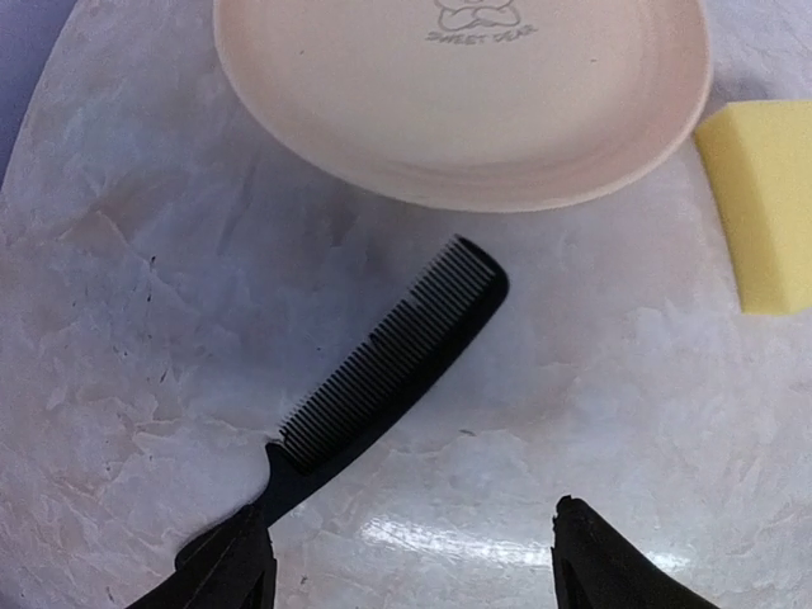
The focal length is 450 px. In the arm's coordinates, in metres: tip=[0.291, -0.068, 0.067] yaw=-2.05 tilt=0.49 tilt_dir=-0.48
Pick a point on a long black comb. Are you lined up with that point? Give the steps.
Long black comb: at (461, 288)
Going straight down, the gripper lands at: (412, 451)
Offset right in the image ≈ 0.018 m
Offset up in the image ≈ 0.058 m
Image right, in the arm's axes = (cos(yaw), sin(yaw)) = (cos(-2.05), sin(-2.05)) = (-0.461, -0.887)
Image up, in the arm's axes = (-sin(yaw), cos(yaw)) = (0.887, -0.461)
Move = offset right × image right + offset up × image up = 0.018 × (-0.461, -0.887) + 0.058 × (0.887, -0.461) = (0.043, -0.043) m
Target = tip + move = (0.291, -0.068) + (0.043, -0.043) = (0.334, -0.111) m
Distance to move = √(0.043² + (-0.043)²) = 0.061 m
Lined up (within 0.02 m)? 0.061 ≥ 0.02, so no
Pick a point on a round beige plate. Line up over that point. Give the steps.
Round beige plate: at (454, 104)
Going straight down, the gripper lands at: (412, 451)
Offset right in the image ≈ 0.019 m
Offset up in the image ≈ 0.127 m
Image right, in the arm's axes = (cos(yaw), sin(yaw)) = (cos(-2.05), sin(-2.05)) = (-0.461, -0.887)
Image up, in the arm's axes = (-sin(yaw), cos(yaw)) = (0.887, -0.461)
Move = offset right × image right + offset up × image up = 0.019 × (-0.461, -0.887) + 0.127 × (0.887, -0.461) = (0.104, -0.075) m
Target = tip + move = (0.291, -0.068) + (0.104, -0.075) = (0.395, -0.143) m
Distance to move = √(0.104² + (-0.075)²) = 0.128 m
Lined up before the move (within 0.02 m)? 0.128 ≥ 0.02, so no
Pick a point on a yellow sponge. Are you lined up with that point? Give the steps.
Yellow sponge: at (754, 145)
Going straight down, the gripper lands at: (412, 451)
Offset right in the image ≈ 0.133 m
Offset up in the image ≈ 0.109 m
Image right, in the arm's axes = (cos(yaw), sin(yaw)) = (cos(-2.05), sin(-2.05)) = (-0.461, -0.887)
Image up, in the arm's axes = (-sin(yaw), cos(yaw)) = (0.887, -0.461)
Move = offset right × image right + offset up × image up = 0.133 × (-0.461, -0.887) + 0.109 × (0.887, -0.461) = (0.035, -0.168) m
Target = tip + move = (0.291, -0.068) + (0.035, -0.168) = (0.326, -0.236) m
Distance to move = √(0.035² + (-0.168)²) = 0.172 m
Lined up (within 0.02 m)? 0.172 ≥ 0.02, so no
